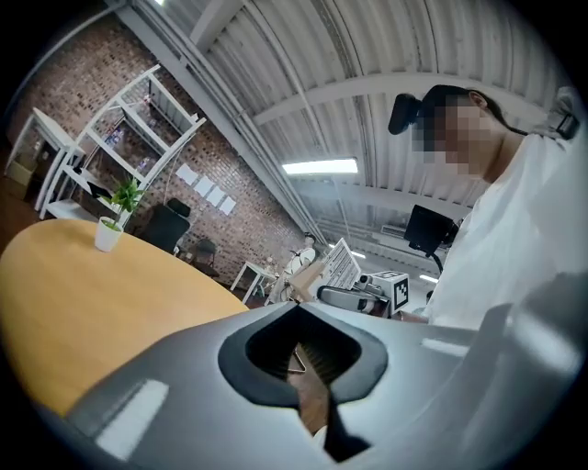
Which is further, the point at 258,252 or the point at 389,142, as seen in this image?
the point at 258,252

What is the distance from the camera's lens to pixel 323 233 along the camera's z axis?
4869mm

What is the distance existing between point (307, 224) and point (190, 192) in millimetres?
3159

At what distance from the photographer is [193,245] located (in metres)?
2.16

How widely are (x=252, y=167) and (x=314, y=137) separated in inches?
54.40

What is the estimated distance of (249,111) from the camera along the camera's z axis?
2.00 metres

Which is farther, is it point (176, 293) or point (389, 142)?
point (389, 142)

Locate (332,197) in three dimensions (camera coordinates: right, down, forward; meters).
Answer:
(0.776, -0.764, 2.805)

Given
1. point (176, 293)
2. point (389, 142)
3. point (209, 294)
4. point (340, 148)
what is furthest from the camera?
point (340, 148)

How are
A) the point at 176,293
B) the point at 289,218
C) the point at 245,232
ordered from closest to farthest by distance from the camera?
the point at 176,293 → the point at 245,232 → the point at 289,218

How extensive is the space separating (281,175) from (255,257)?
2.06 meters

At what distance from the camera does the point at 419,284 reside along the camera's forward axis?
3.20 m

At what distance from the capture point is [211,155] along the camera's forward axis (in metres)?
2.02

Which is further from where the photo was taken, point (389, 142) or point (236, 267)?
point (236, 267)

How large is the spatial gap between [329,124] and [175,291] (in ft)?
8.30

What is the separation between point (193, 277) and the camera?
718 millimetres

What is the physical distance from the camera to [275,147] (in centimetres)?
266.1

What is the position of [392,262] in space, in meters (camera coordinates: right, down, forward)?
(3.140, 0.905, 3.880)

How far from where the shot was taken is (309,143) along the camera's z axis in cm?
221.7

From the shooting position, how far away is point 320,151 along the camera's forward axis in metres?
2.27

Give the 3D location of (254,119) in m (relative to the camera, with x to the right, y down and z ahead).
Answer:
(-0.701, -1.954, 1.914)

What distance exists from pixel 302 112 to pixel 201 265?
292.9cm

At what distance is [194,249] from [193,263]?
0.41 metres
